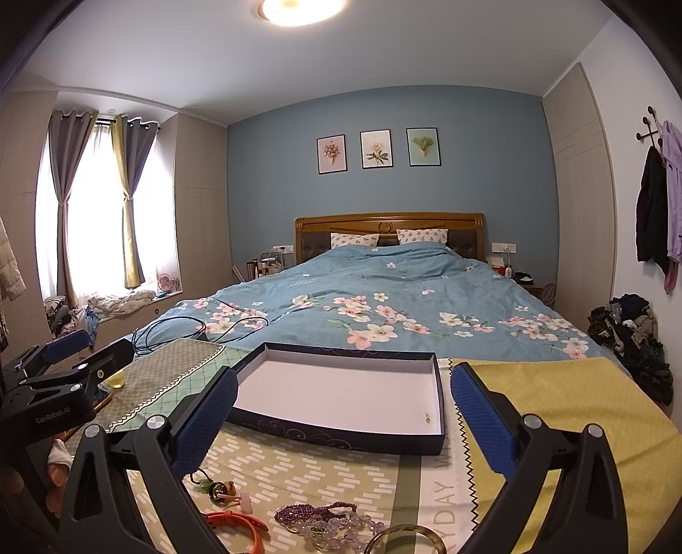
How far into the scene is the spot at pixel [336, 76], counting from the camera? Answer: 1837 millimeters
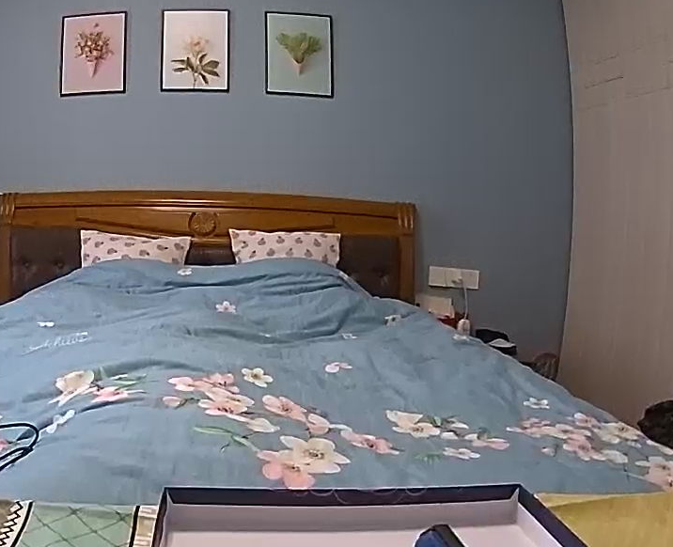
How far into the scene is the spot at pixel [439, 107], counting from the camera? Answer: 2632 millimeters
